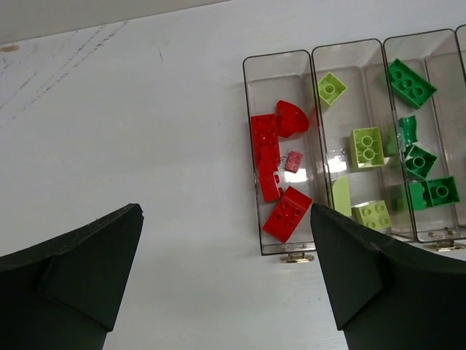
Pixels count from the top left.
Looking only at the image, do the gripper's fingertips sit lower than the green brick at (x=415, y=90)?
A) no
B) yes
B
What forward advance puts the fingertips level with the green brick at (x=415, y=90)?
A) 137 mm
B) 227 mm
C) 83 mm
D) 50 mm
B
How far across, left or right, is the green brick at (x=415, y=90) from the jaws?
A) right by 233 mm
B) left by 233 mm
A
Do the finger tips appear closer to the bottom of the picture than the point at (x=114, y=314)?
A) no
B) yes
A
